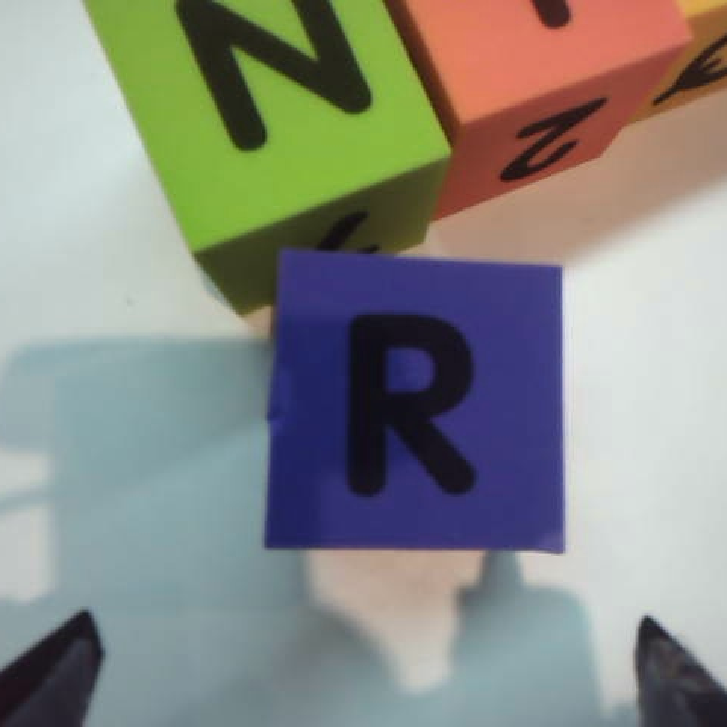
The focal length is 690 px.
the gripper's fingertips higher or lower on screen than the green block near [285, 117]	lower
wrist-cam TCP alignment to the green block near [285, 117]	1 in left; 2 in up
